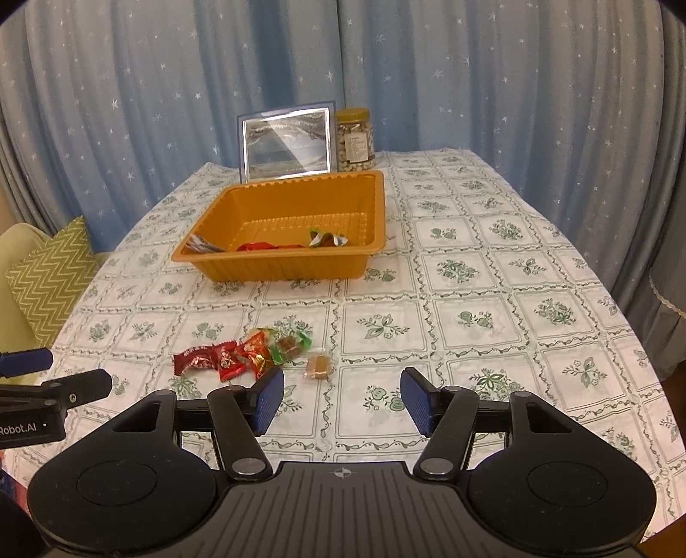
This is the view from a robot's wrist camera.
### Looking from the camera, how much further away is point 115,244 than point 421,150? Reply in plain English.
The depth gap between point 421,150 and the farther point 115,244 is 0.257 m.

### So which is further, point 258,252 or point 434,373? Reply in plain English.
From the camera's viewpoint, the farther of point 258,252 and point 434,373 is point 258,252.

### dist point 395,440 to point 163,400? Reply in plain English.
The direct distance between point 395,440 and point 163,400 works out to 0.199 m.

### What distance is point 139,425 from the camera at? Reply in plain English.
The range from the camera to point 139,425 is 0.069 m.

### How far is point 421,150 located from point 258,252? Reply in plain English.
Straight-line distance, point 421,150 to point 258,252: 0.654 m.

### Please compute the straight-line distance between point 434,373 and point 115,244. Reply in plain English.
From point 434,373 to point 115,244 it is 1.308 m.

